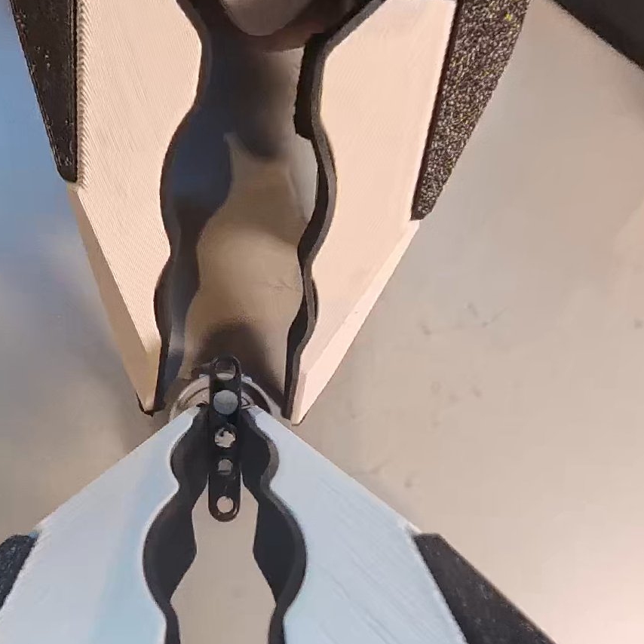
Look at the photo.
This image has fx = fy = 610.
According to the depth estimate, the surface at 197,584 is 162 mm from the camera.
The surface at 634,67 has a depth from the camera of 252 mm.
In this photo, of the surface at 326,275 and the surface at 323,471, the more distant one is the surface at 326,275.
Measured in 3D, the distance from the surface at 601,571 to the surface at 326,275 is 126 mm.
